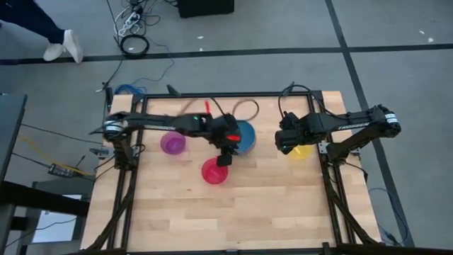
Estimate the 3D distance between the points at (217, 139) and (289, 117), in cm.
26.4
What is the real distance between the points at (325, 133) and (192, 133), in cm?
39.7
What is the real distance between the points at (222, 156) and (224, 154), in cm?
1.0
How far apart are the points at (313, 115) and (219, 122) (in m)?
0.285
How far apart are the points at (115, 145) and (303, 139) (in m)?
0.627
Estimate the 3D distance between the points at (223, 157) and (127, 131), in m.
0.330
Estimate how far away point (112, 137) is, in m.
0.672
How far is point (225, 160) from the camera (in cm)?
79.5
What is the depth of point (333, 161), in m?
0.919
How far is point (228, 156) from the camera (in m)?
0.804
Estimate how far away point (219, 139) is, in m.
0.798
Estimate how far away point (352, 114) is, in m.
0.651
